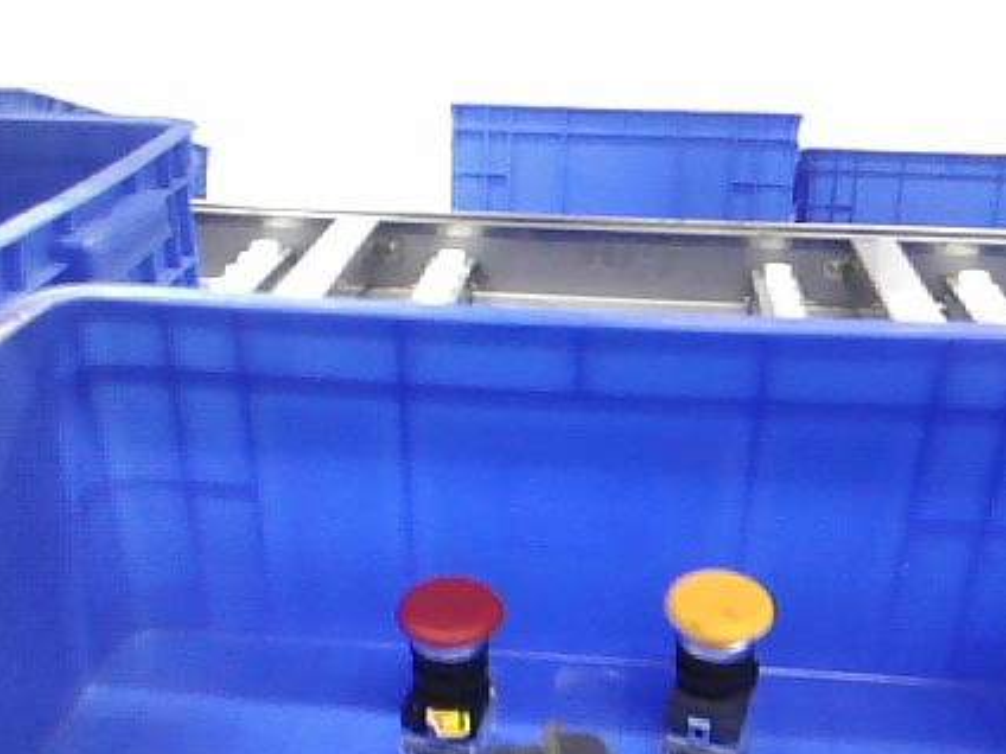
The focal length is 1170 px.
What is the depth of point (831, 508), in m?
0.469
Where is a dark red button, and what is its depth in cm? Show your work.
Pixel: (451, 608)
Edge pixels: (399, 611), (504, 611)
Size in pixels = 504 - 399 = 105 px
Real size ≈ 3.8 cm
Depth = focal length · real size / size in pixels = 1170 · 3.8 / 105 = 42.3 cm
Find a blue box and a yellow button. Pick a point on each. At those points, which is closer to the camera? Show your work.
Blue box: at (520, 157), depth ≈ 145.6 cm
Yellow button: at (715, 605), depth ≈ 42.1 cm
Compare the depths: 42.1 < 145.6
Closer: yellow button
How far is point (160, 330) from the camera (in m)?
0.459
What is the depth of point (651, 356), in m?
0.444
